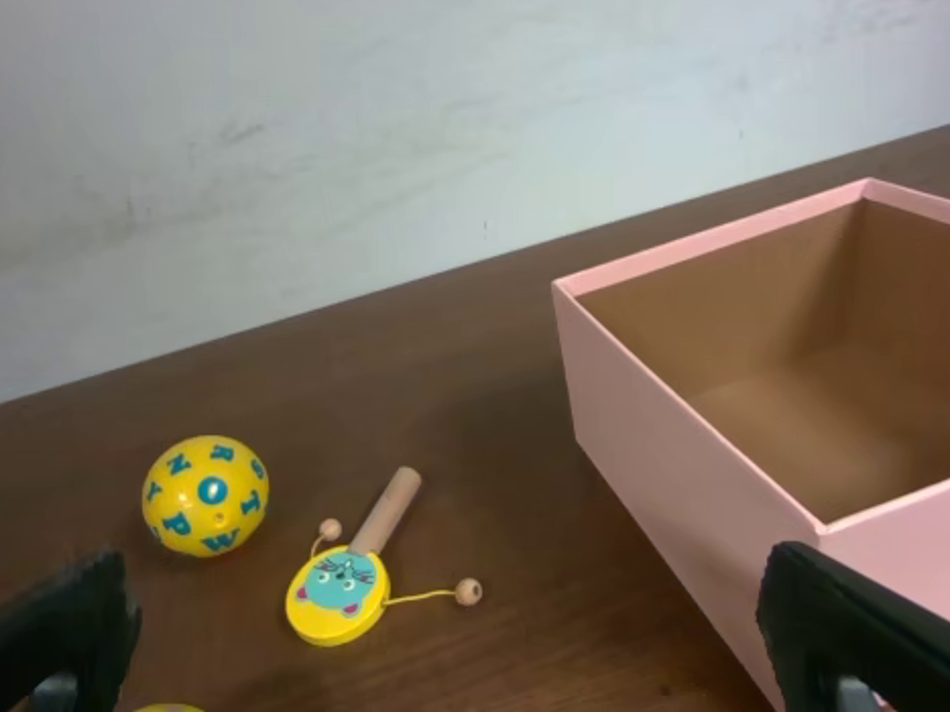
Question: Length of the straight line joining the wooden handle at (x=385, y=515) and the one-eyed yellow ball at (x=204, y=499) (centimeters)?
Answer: 9.1

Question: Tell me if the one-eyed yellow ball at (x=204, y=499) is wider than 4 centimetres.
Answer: Yes

